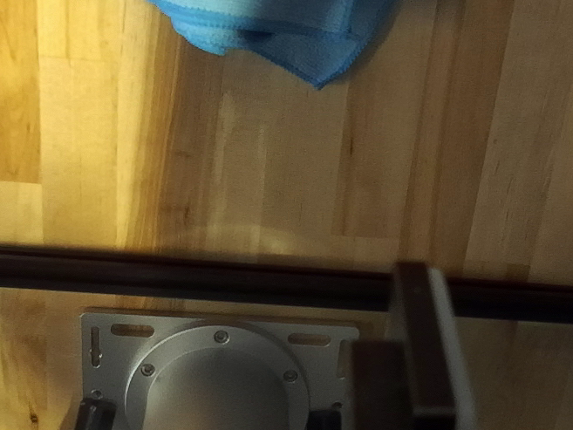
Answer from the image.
The surface at x=190, y=51 appears at a camera distance of 0.556 m.
The surface at x=415, y=196 appears at a camera distance of 0.594 m.
The photo places the surface at x=569, y=14 at a depth of 0.564 m.
Given the surface at x=422, y=289 and the surface at x=375, y=331, the farther one from the lens is the surface at x=375, y=331.
The surface at x=415, y=196 and the surface at x=375, y=331 are 0.095 m apart.
Going straight from the surface at x=190, y=51 to the surface at x=324, y=173 covers 0.110 m.
The surface at x=324, y=173 lies at roughly 0.585 m from the camera.
Measured from the camera, the surface at x=445, y=265 is 0.611 m away.
